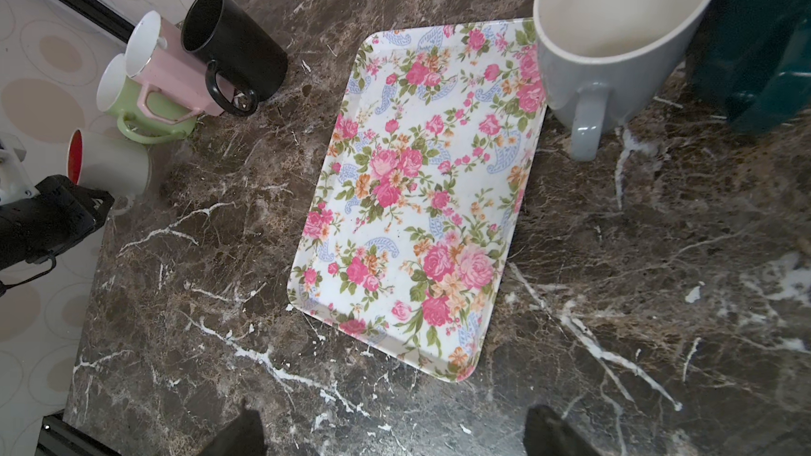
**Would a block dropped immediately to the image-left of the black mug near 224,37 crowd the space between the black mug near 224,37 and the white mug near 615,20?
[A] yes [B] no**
B

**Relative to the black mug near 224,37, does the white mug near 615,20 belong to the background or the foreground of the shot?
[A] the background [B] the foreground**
B

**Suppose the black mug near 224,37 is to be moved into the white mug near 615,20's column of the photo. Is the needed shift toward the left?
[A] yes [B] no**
B

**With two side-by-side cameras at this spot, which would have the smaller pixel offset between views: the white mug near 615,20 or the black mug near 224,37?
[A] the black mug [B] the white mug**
A

